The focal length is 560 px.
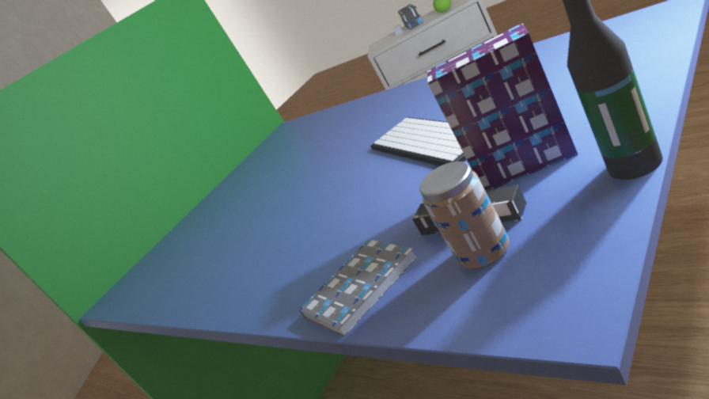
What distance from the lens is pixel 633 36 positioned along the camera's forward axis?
1183 millimetres

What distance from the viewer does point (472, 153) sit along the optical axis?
947mm

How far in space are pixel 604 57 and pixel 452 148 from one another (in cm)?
45.4

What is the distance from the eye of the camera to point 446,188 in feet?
2.492

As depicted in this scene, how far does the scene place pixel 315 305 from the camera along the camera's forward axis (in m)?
0.934

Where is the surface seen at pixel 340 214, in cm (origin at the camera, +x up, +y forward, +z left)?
(-3.2, 121.6, 3.0)

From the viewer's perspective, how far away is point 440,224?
31.36 inches

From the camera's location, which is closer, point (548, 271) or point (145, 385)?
point (548, 271)

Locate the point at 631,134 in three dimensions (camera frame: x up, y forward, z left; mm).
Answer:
(89, 771, -381)

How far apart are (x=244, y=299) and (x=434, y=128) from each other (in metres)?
0.568

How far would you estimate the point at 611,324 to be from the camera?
62.3 centimetres

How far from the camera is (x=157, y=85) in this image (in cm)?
177.9

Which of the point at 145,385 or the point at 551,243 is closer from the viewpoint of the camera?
the point at 551,243

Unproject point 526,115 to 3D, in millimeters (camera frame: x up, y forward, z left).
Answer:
(135, 903, -278)

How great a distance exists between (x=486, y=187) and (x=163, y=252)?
1.026m

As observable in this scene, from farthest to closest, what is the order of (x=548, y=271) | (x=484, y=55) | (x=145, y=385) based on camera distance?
(x=145, y=385) → (x=484, y=55) → (x=548, y=271)

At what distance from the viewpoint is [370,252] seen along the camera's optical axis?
0.979 metres

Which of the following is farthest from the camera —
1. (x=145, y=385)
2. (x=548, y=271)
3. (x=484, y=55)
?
(x=145, y=385)

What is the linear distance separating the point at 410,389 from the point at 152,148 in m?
1.172

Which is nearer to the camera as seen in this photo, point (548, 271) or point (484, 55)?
point (548, 271)

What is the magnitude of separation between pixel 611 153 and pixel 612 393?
39.62 inches

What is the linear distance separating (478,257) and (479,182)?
0.360 ft

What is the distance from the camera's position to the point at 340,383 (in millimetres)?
2135
